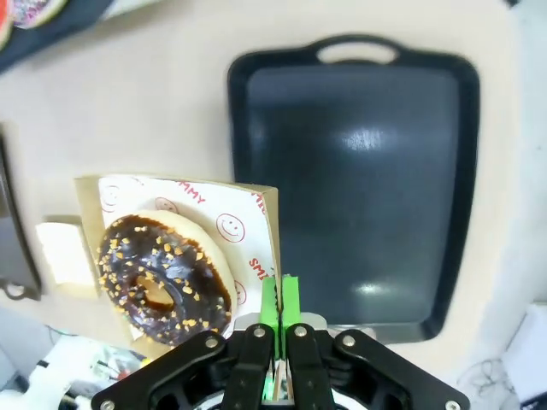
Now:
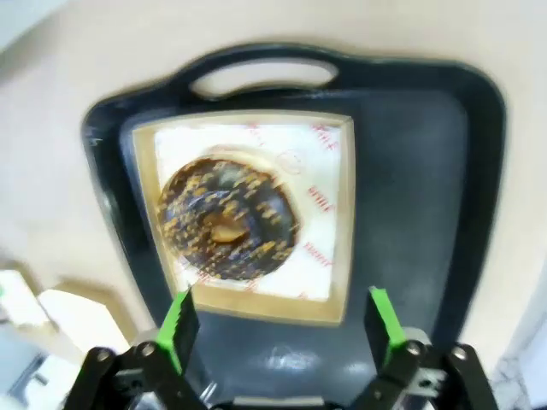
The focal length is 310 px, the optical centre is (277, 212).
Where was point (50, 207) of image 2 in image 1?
[149, 142]
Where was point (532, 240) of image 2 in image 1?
[508, 164]
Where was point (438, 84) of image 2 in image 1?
[446, 65]
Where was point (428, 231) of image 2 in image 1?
[444, 152]
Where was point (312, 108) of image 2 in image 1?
[381, 74]
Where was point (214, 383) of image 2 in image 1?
hidden
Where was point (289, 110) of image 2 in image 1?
[369, 73]
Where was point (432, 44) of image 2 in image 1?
[442, 45]
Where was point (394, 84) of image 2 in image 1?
[424, 64]
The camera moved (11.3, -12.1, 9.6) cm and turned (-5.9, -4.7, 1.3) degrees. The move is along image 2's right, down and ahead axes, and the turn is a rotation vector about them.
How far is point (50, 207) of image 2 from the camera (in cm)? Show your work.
In image 1: (149, 142)
Lens distortion: too large to triangulate
Estimated depth: about 28.0 cm
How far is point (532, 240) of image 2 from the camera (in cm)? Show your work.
In image 1: (508, 164)
Lens distortion: too large to triangulate
Estimated depth: about 18.8 cm
